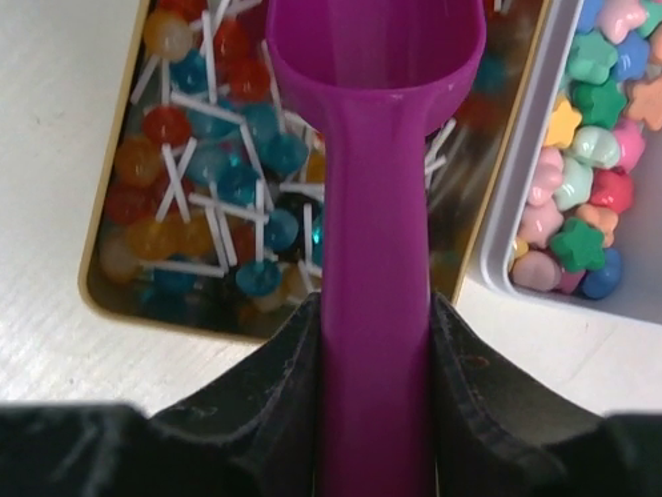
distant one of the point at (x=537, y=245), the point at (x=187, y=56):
the point at (x=537, y=245)
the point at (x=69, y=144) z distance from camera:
19.5 centimeters
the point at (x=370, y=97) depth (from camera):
12.9 centimeters
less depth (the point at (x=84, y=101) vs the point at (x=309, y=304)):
the point at (x=309, y=304)
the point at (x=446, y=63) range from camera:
15.0 centimeters
